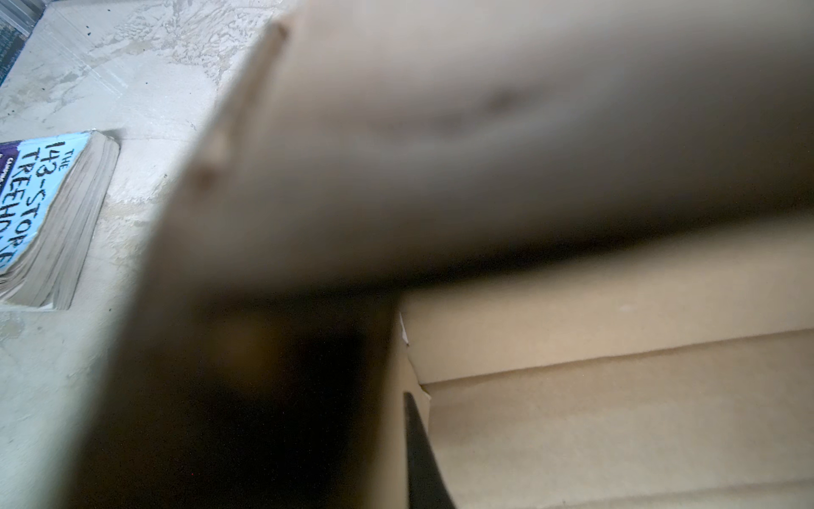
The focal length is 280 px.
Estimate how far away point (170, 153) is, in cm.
23.2
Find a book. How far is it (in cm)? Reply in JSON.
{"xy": [57, 170], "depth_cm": 20.9}
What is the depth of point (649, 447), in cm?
13.4
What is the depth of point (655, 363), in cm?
14.5
